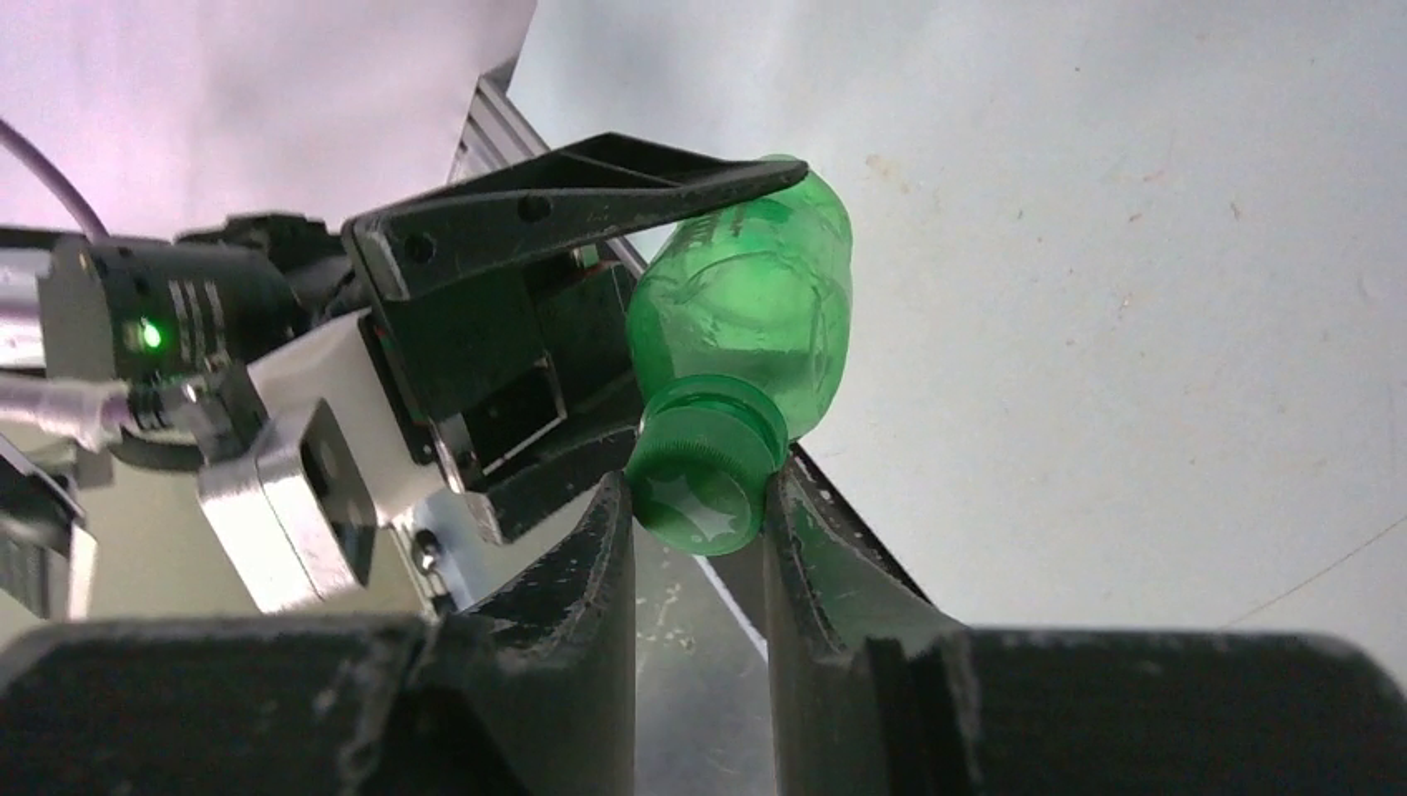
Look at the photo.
> Claim one says the green bottle located at (740, 305) is the smaller object; claim two says the green cap located at (710, 448) is the smaller object. Which is right, claim two or claim one?
A) claim one B) claim two
B
> When packing a bag, which of the green cap located at (710, 448) or the green bottle located at (740, 305) is the bulkier item to fit in?
A) the green bottle B) the green cap
A
